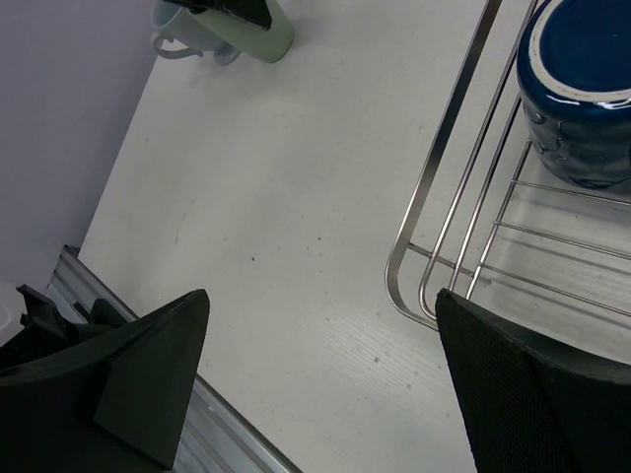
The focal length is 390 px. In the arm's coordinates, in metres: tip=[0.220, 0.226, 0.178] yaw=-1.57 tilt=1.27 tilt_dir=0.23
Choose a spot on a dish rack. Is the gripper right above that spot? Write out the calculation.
Dish rack: pixel (570, 256)
Spot straight below the gripper: (458, 326)
Offset right in the image ≈ 0.077 m
Offset up in the image ≈ 0.039 m
Image right, in the arm's axes = (cos(yaw), sin(yaw)) = (cos(-1.57), sin(-1.57)) = (0.001, -1.000)
Image up, in the arm's axes = (-sin(yaw), cos(yaw)) = (1.000, 0.001)
Move = offset right * image right + offset up * image up = 0.077 * (0.001, -1.000) + 0.039 * (1.000, 0.001) = (0.039, -0.077) m
Target = tip + move = (0.220, 0.226) + (0.039, -0.077) = (0.259, 0.149) m
Length of the move = sqrt(0.039^2 + (-0.077)^2) = 0.086 m
Lined up (within 0.02 m)? 0.086 >= 0.02, so no
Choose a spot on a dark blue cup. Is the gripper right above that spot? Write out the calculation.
Dark blue cup: pixel (575, 46)
Spot straight below the gripper: (458, 326)
Offset right in the image ≈ 0.100 m
Offset up in the image ≈ 0.105 m
Image right, in the arm's axes = (cos(yaw), sin(yaw)) = (cos(-1.57), sin(-1.57)) = (0.001, -1.000)
Image up, in the arm's axes = (-sin(yaw), cos(yaw)) = (1.000, 0.001)
Move = offset right * image right + offset up * image up = 0.100 * (0.001, -1.000) + 0.105 * (1.000, 0.001) = (0.105, -0.100) m
Target = tip + move = (0.220, 0.226) + (0.105, -0.100) = (0.325, 0.126) m
Length of the move = sqrt(0.105^2 + (-0.100)^2) = 0.145 m
Lined up (within 0.02 m)? 0.145 >= 0.02, so no
